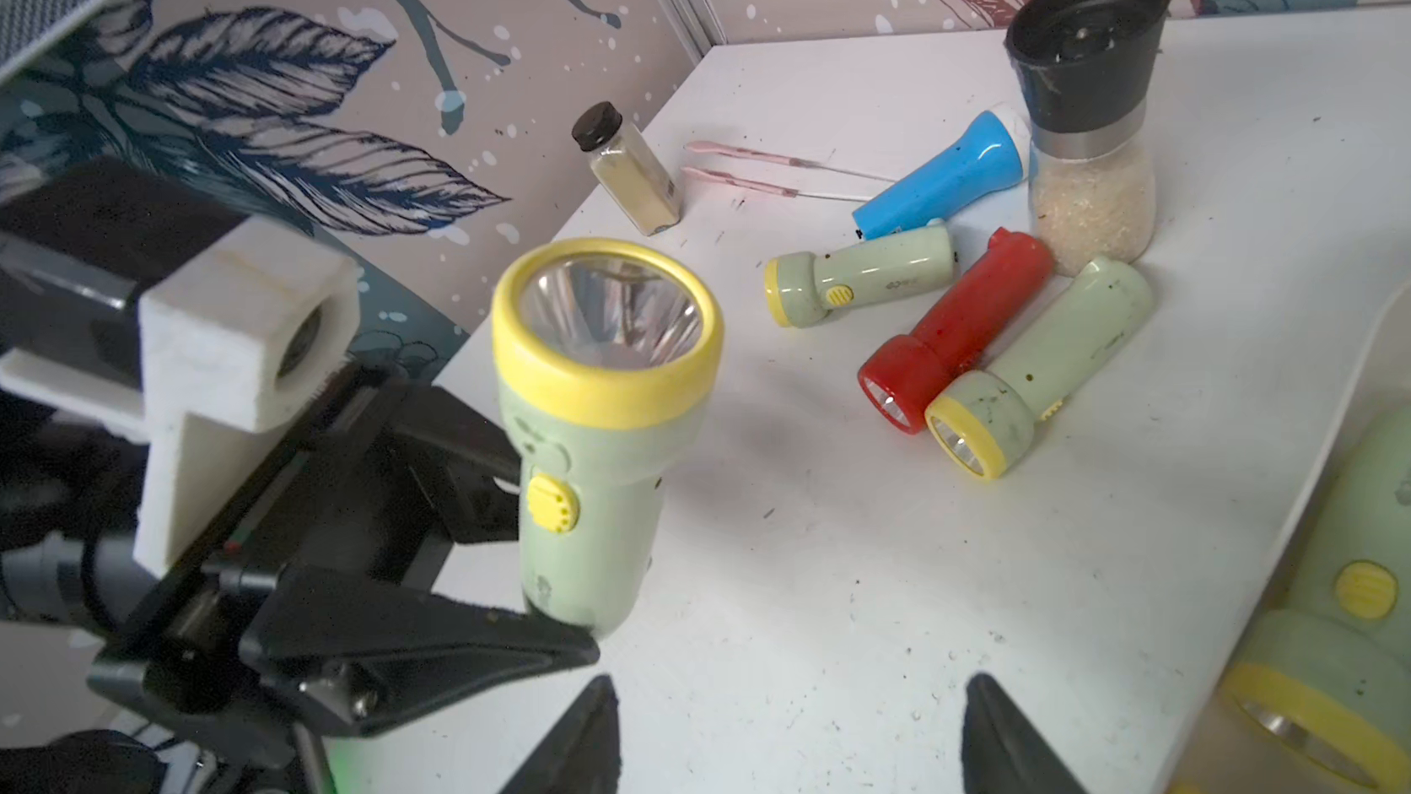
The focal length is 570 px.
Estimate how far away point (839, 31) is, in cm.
62.5
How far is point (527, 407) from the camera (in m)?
0.112
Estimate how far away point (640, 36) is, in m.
0.700
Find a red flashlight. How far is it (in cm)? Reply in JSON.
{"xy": [916, 365], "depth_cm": 29.8}
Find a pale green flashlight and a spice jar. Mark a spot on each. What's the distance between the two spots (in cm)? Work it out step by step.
Pale green flashlight: pixel (606, 319), depth ≈ 11.8 cm
Spice jar: pixel (1085, 35), depth ≈ 24.8 cm
Gap in the image plane ≈ 21.0 cm
Depth gap = 24.8 - 11.8 = 13.0 cm
Straight-line distance = sqrt(gap in the image plane^2 + depth gap^2) = sqrt(21.0^2 + 13.0^2) = 24.7 cm
